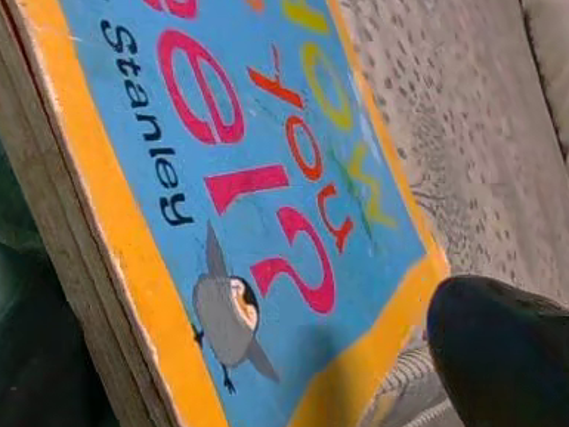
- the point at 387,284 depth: 172 millimetres.
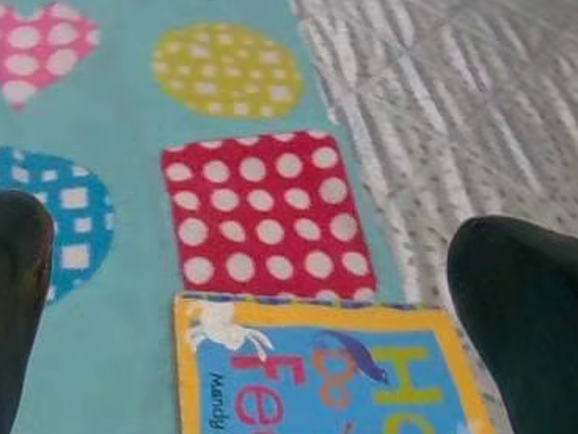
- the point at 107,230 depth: 409 millimetres.
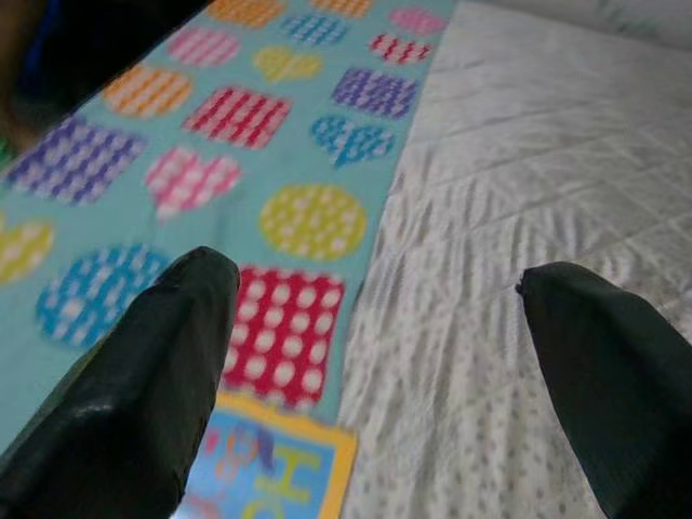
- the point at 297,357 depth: 428 millimetres.
